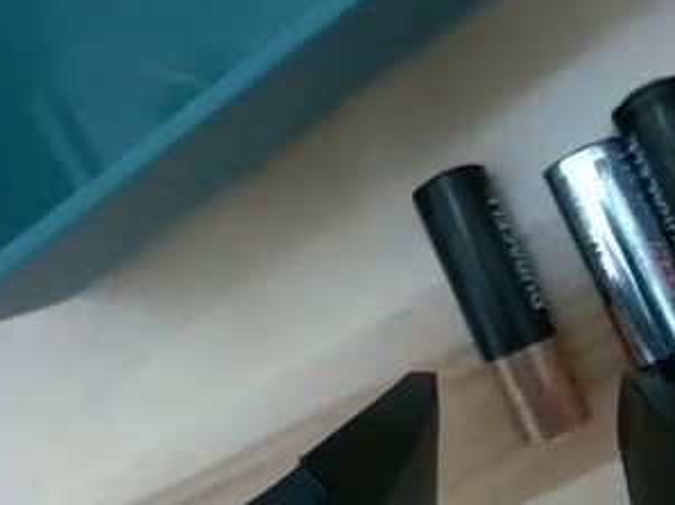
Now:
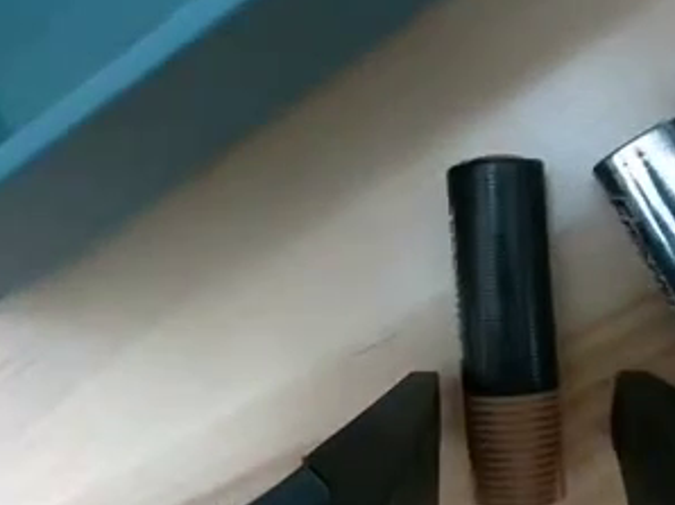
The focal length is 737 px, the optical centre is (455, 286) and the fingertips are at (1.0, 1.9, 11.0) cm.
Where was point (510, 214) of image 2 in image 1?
[471, 219]
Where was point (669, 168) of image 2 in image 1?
[600, 181]
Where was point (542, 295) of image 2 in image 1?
[515, 280]
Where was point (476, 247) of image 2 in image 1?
[452, 246]
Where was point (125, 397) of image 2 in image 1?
[188, 368]
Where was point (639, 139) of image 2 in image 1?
[573, 160]
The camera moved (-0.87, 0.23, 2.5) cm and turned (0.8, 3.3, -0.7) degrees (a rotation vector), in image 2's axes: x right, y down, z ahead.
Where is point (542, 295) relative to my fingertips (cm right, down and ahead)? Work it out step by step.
In image 1: (515, 280)
Lens distortion: small
Corrected for the turn = (515, 280) rotated by (-0.8, -3.3, 0.7) degrees = (472, 291)
Shift in x = 472 - 542 = -70 px
Pixels from centre = 472 - 455 = 17 px
Depth = (focal length × move right - pixels from centre × move ahead) / shift = (737 × (-0.87) - 17 × 2.5) / (-70) = (-641.19 - 42.5) / (-70) = -683.69 / (-70) = 9.8 cm
Right of the camera = (x - centre x) × depth / focal length = (542 - 455) × 9.8 / 737 = 1.2 cm
Down from the camera = (y - centre y) × depth / focal length = (295 - 286) × 9.8 / 737 = 0.1 cm
Offset = (right, down, depth) - fingertips = (1.2, 0.1, 9.8) - (1.0, 1.9, 11.0) = (0.2, -1.8, -1.2) cm
If I closed now, would that point be between the fingertips? no
